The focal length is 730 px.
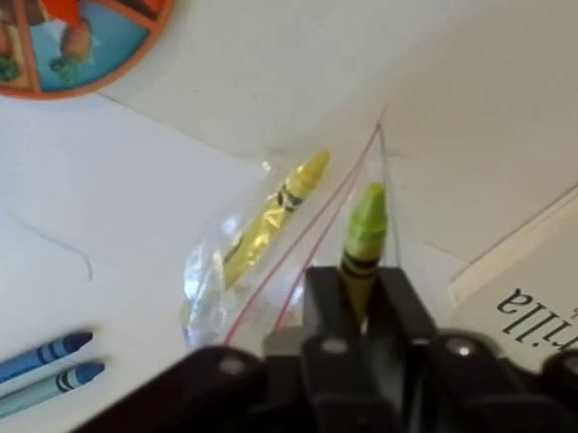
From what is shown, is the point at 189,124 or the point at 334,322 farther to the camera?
the point at 189,124

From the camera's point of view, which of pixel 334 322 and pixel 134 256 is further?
pixel 134 256

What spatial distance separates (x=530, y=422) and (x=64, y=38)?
175 mm

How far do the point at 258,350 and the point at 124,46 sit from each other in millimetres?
147

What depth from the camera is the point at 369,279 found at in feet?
0.546

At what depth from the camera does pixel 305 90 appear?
23.9 centimetres

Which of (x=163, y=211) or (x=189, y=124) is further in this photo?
(x=163, y=211)

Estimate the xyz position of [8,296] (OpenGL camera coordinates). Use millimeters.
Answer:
(-115, -33, -288)

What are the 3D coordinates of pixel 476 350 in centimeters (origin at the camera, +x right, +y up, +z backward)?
(3.2, -2.4, -13.1)

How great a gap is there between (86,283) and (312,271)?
0.489 feet

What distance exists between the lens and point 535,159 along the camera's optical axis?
0.262 metres

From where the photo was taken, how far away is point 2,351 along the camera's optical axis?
30.8cm

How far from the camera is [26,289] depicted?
0.286 metres

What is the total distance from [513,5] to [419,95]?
38 millimetres

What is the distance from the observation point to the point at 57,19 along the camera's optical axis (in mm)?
215

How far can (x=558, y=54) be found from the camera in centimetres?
23.8

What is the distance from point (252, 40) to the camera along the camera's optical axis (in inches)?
8.94
